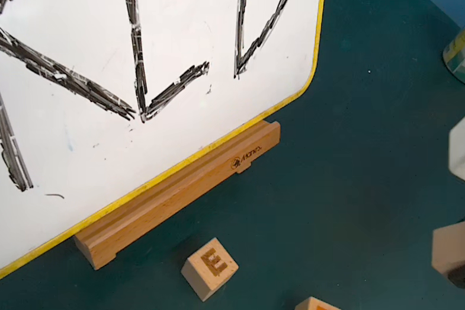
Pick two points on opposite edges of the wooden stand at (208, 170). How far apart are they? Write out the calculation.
Actual span ≈ 17.8 cm
Opposite edges: (83, 254), (278, 124)
Apparent span = √((278 - 83)² + (254 - 124)²) = 234 px
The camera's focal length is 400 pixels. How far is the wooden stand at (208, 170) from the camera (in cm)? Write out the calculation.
Depth = focal length × actual span / apparent span = 400 × 17.8 / 234 = 30.4 cm
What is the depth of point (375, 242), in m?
0.376
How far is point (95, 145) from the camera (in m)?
0.245
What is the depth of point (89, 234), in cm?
26.1
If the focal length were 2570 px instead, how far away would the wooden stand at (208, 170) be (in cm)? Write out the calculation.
Depth = focal length × actual span / apparent span = 2570 × 17.8 / 234 = 195.5 cm
